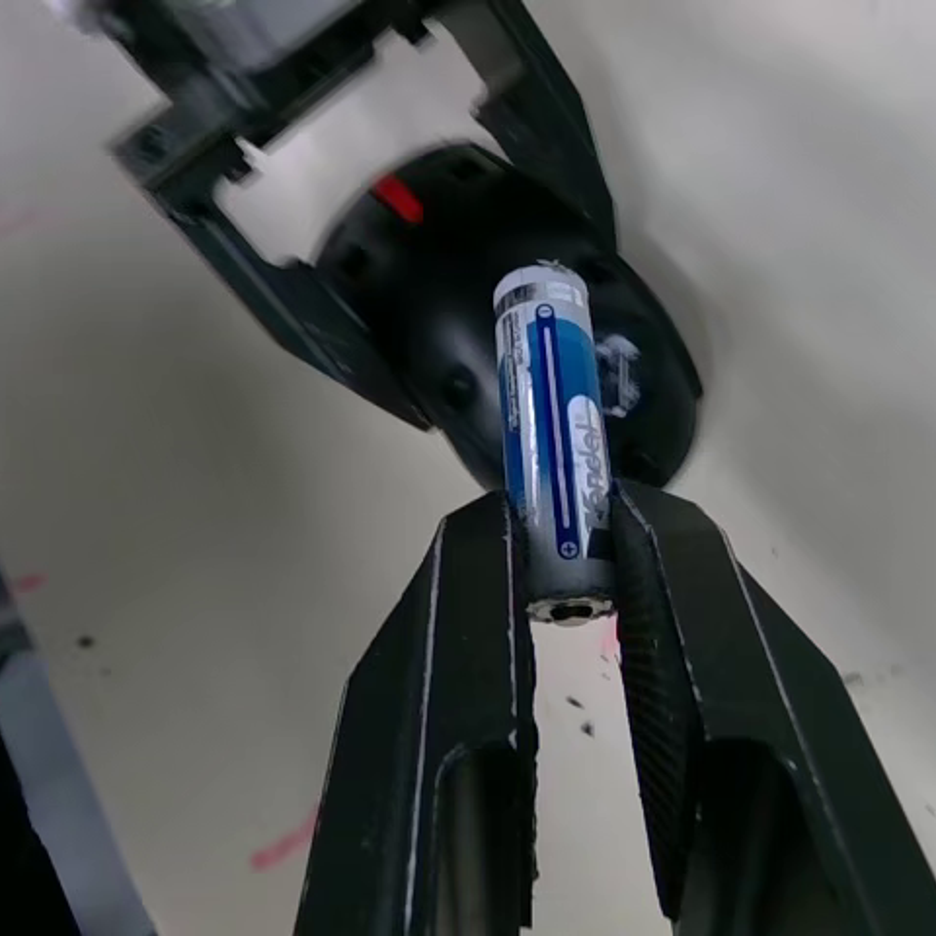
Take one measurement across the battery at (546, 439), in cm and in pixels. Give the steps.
Physical span ≈ 1.4 cm
Opposite edges: (504, 443), (605, 435)
Apparent span = √((605 − 504)² + (443 − 435)²) = 101 px
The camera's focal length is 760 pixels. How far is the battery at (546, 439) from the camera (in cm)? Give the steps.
Depth = focal length × physical span / apparent span = 760 × 1.4 / 101 = 10.5 cm
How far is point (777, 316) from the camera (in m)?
0.187
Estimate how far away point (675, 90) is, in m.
0.206
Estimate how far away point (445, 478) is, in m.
0.190
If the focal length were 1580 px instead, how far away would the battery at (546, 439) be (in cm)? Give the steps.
Depth = focal length × physical span / apparent span = 1580 × 1.4 / 101 = 21.9 cm
